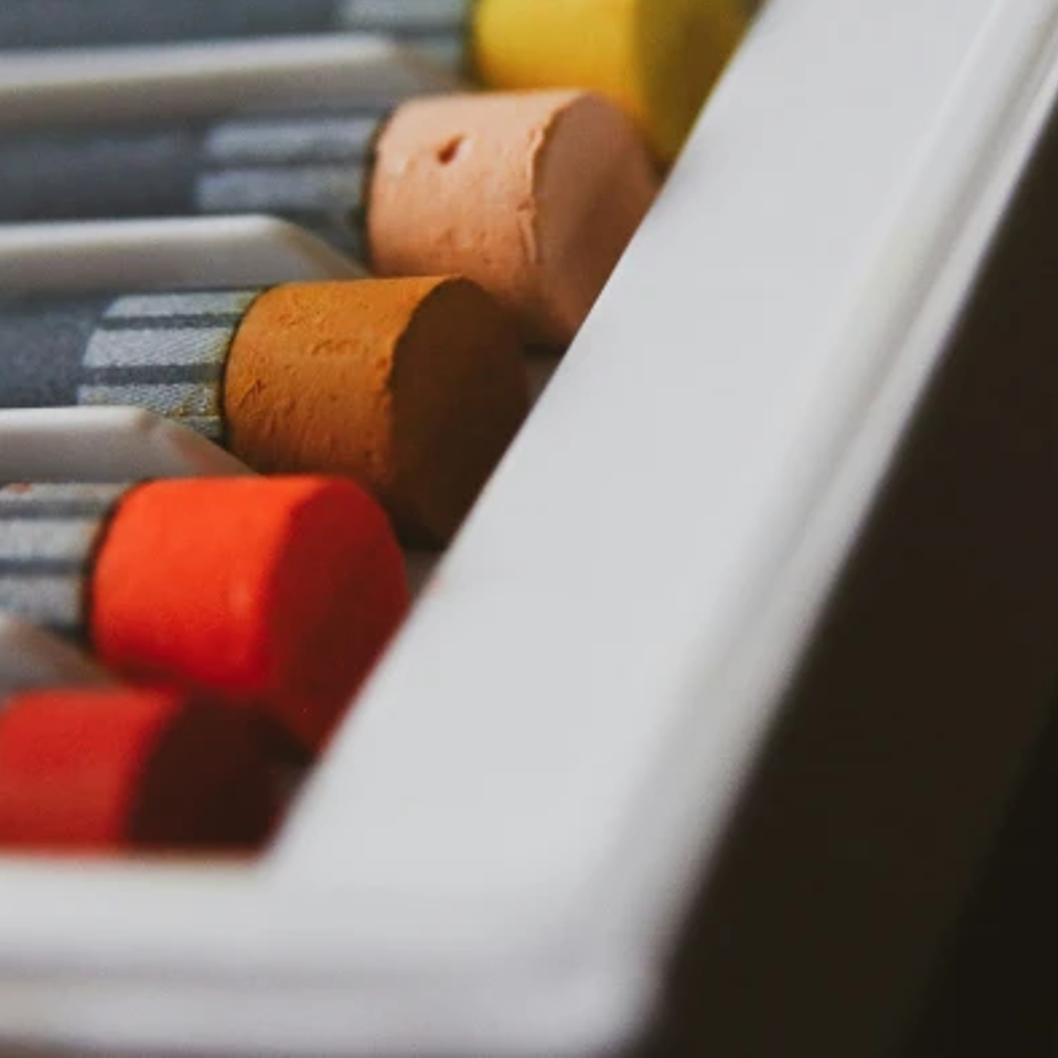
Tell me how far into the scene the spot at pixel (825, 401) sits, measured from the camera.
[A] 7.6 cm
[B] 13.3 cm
B
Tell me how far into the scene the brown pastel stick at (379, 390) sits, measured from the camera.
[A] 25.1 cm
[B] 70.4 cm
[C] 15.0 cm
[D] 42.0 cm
C
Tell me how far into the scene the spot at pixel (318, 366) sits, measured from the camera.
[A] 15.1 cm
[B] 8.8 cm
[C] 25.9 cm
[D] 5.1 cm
A
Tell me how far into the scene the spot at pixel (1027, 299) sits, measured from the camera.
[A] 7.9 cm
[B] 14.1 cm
B
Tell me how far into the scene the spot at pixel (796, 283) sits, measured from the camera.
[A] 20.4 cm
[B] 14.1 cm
B
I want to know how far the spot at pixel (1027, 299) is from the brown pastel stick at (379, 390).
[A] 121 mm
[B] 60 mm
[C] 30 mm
C
